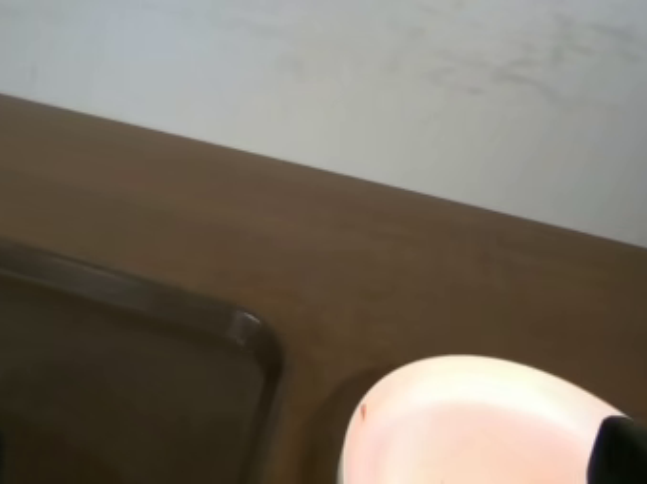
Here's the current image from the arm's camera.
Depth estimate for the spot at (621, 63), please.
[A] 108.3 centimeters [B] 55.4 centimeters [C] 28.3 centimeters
[B]
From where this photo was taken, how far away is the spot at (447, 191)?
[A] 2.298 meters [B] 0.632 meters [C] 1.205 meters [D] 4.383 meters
[B]
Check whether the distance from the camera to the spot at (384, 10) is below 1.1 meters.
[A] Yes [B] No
[A]
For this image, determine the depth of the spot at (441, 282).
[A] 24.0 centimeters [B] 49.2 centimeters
[B]
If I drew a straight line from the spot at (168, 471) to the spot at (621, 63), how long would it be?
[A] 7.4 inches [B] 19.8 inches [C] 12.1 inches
[B]
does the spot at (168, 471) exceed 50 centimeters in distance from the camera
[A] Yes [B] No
[B]
